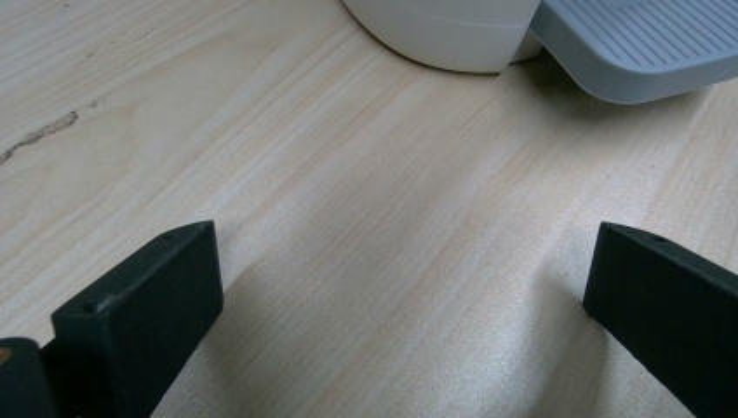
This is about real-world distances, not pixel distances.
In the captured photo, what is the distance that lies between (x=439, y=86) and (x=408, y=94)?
0.039 ft

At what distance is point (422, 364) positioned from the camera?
9.3 centimetres

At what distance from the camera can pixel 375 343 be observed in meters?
0.10

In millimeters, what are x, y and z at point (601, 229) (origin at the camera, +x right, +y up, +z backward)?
(51, -4, -82)

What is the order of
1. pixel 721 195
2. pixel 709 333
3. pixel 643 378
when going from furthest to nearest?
pixel 721 195 > pixel 643 378 > pixel 709 333

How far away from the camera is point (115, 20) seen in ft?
0.49

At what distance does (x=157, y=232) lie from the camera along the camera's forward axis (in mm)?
108

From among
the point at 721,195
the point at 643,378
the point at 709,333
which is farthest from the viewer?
the point at 721,195

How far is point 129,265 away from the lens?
0.06 m

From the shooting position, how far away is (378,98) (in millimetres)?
130

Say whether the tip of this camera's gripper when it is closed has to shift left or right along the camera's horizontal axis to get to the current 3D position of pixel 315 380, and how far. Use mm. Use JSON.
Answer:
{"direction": "left", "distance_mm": 22}

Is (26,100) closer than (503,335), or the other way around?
(503,335)

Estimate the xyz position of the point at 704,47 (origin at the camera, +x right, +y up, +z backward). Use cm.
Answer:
(8.8, 4.2, -9.9)

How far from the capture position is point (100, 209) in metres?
0.11

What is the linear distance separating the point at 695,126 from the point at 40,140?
0.22m

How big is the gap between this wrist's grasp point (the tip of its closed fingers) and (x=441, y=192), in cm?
1.7

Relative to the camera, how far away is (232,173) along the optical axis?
0.12m

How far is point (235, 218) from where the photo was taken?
0.11m

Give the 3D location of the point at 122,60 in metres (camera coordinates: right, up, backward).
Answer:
(-0.091, 0.055, -0.138)

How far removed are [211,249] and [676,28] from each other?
13.2 centimetres

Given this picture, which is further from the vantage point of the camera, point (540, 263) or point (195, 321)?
point (540, 263)

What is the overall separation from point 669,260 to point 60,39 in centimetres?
20.2

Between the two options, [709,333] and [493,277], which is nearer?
[709,333]

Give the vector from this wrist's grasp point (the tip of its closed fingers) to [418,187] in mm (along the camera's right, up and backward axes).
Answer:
(5, 14, -1)

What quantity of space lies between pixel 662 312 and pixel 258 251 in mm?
93

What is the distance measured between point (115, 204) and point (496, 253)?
0.368 feet

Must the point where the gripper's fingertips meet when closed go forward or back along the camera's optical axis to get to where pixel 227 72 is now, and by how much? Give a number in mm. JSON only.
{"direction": "forward", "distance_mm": 22}
